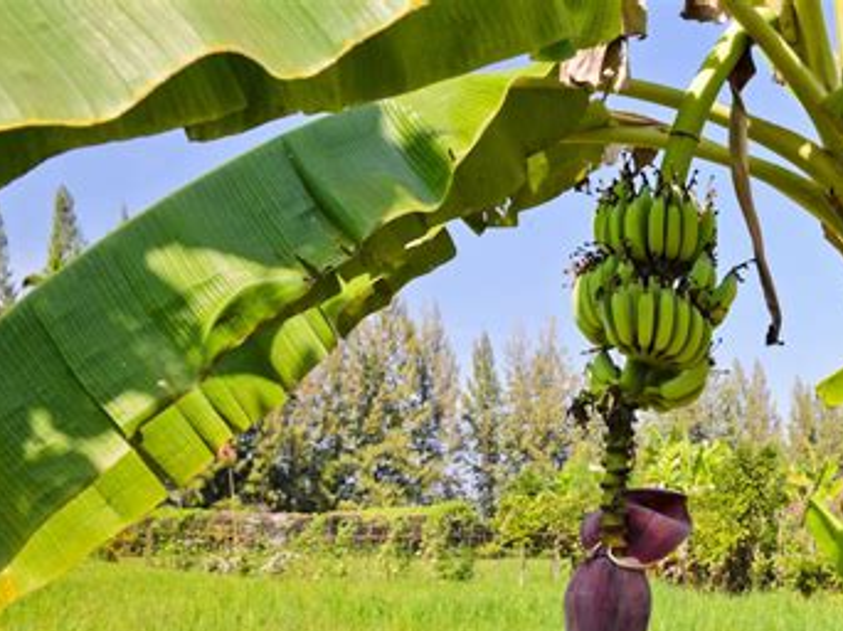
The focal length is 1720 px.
Give me the direct distance from the purple banana blossom at 617,605 to the green banana at 644,319. [m] Tell me briefly. Answer: My estimate is 0.46m.
Looking at this photo, what's the depth of the green banana bunch at 651,292, in m? Tell me briefly. Answer: Roughly 2.78m.
I need to know if the green banana at 644,319 is closer than 4.8m to the camera. Answer: Yes.
